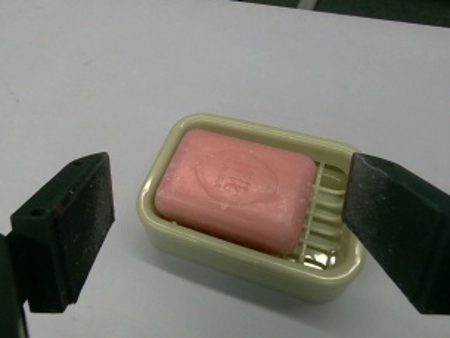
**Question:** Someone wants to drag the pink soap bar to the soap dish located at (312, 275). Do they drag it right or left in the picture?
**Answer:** right

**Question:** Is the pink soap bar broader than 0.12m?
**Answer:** nope

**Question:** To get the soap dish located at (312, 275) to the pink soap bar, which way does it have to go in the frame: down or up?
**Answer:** up

